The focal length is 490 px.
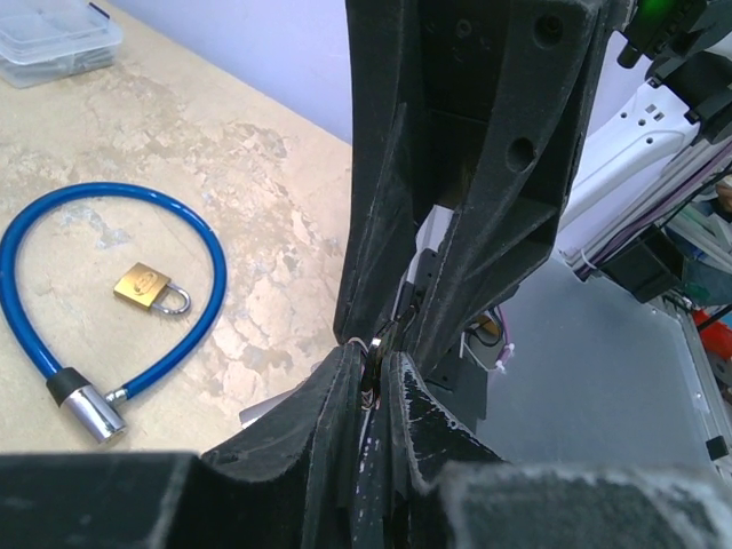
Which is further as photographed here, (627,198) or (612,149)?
(627,198)

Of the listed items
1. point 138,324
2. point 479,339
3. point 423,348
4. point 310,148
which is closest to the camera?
point 423,348

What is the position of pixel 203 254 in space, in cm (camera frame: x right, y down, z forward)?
(-15.9, -1.9, 49.5)

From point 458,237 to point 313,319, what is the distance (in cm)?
37.1

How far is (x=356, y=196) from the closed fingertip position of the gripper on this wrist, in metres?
0.05

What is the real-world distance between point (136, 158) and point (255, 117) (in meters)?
0.20

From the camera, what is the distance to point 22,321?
369 millimetres

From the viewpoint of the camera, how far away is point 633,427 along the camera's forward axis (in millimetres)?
626

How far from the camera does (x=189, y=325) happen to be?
0.44m

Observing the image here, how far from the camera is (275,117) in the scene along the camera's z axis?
701mm

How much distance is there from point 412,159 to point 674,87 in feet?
1.25

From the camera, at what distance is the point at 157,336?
1.382 ft

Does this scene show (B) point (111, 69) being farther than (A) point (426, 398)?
Yes

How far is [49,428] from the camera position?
346mm

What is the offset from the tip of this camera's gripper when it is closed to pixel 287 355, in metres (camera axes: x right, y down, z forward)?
(-0.075, 0.050, 0.320)

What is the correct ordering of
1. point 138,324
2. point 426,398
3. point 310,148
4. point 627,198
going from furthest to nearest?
point 627,198, point 310,148, point 138,324, point 426,398

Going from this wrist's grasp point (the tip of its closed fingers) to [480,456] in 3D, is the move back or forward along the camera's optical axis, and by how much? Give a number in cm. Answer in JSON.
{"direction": "back", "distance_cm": 7.8}

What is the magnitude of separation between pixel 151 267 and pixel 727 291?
1553 millimetres

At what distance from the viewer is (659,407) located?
2.236 ft

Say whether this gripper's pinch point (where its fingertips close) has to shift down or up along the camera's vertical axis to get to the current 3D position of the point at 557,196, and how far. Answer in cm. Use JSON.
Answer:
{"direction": "up", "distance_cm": 5.3}

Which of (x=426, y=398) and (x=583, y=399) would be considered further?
(x=583, y=399)

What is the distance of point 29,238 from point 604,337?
72.6 centimetres

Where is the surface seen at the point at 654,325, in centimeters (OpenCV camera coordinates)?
(51.0, 9.0, 83.0)

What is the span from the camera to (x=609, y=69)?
24.64 inches

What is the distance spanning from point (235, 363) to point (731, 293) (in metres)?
1.55

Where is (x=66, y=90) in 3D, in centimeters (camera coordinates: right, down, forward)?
(-32.0, -19.7, 54.7)

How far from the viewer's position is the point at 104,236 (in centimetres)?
45.8
